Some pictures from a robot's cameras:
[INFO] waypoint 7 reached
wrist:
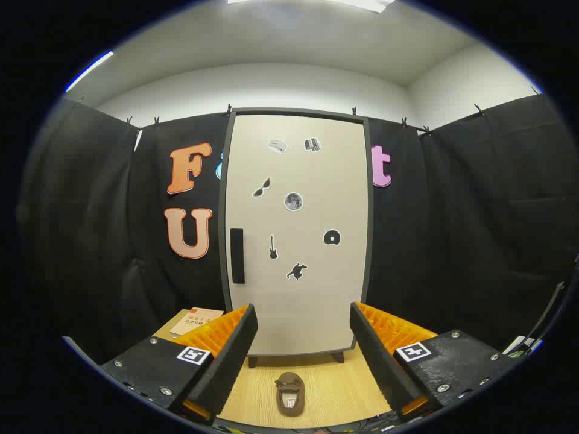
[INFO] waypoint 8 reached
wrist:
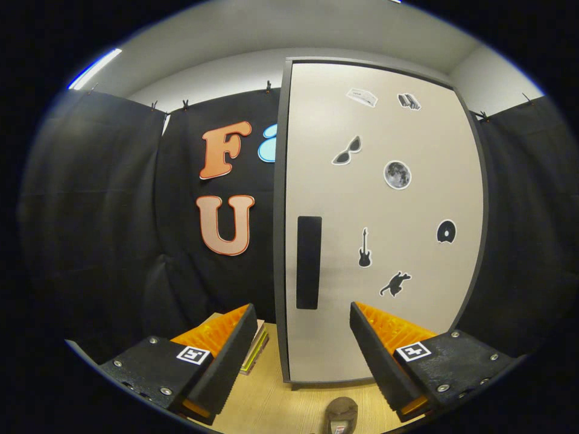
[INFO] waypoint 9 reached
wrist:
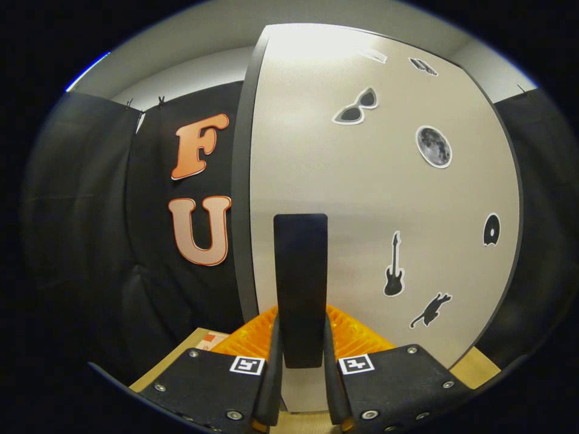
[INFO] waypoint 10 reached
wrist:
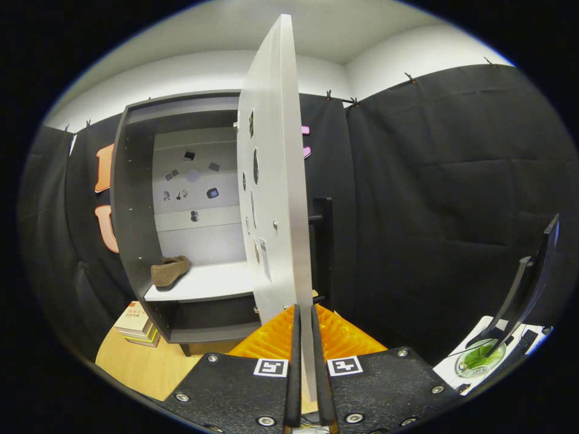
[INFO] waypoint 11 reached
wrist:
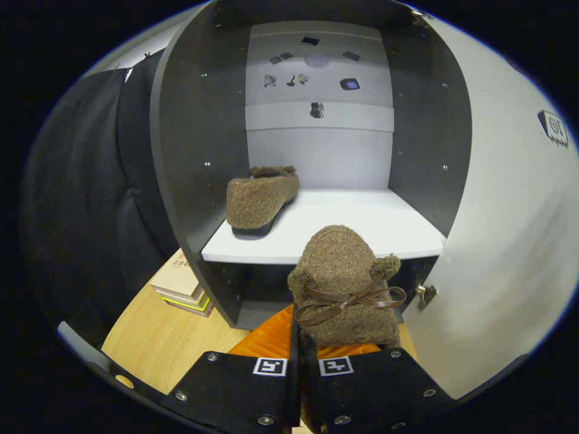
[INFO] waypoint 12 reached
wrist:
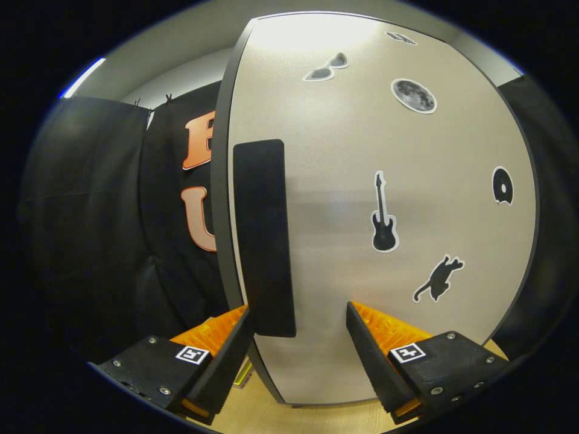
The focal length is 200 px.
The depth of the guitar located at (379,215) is 5.1 inches.
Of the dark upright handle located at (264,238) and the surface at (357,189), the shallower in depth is the dark upright handle located at (264,238).
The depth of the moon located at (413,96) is 4.5 inches.
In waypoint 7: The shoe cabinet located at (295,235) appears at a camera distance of 17.5 inches.
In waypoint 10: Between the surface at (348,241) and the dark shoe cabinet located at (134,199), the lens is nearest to the dark shoe cabinet located at (134,199).
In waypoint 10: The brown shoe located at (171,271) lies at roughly 19.5 inches from the camera.
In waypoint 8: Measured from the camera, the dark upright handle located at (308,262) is 9.3 inches away.
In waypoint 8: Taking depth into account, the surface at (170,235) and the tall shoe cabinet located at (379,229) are 38.2 inches apart.
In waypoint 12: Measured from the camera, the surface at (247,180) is 4.1 inches away.
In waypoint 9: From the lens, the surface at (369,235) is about 5.5 inches away.
